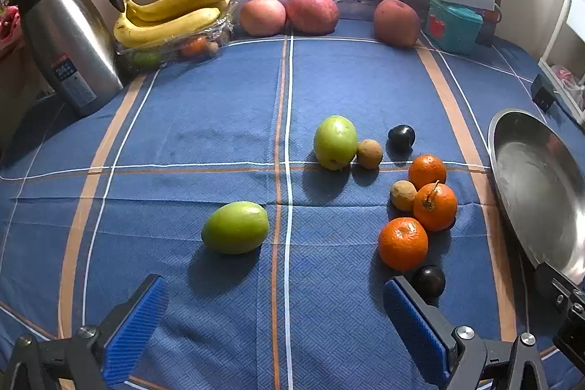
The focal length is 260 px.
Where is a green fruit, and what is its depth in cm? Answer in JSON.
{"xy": [237, 227], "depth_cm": 18.0}
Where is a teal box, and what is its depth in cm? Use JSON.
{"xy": [453, 27], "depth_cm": 26.4}
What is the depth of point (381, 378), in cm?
14.6
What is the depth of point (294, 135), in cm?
25.0
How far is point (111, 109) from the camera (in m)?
0.31
